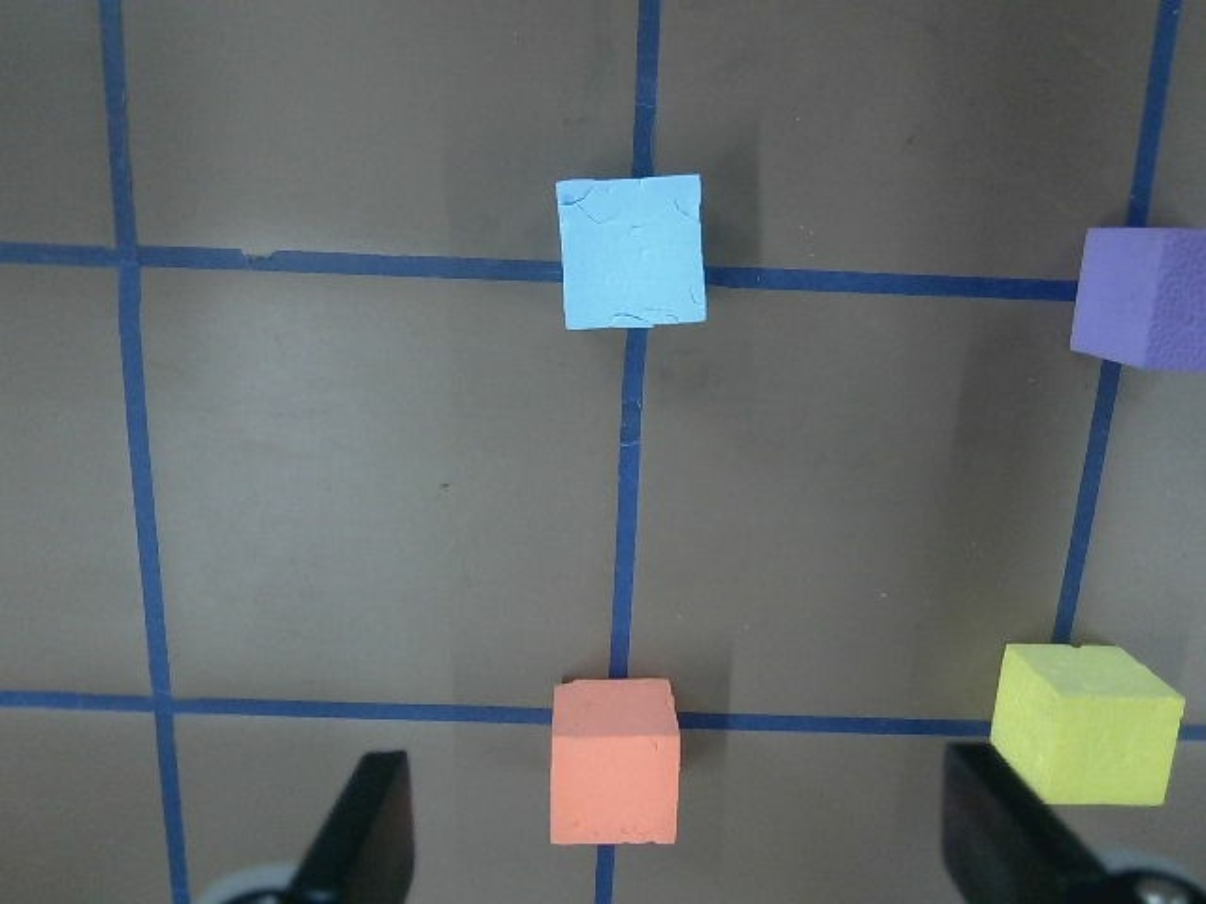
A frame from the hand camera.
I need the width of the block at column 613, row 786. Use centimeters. 6.0cm
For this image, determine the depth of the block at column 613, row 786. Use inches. 16.4in
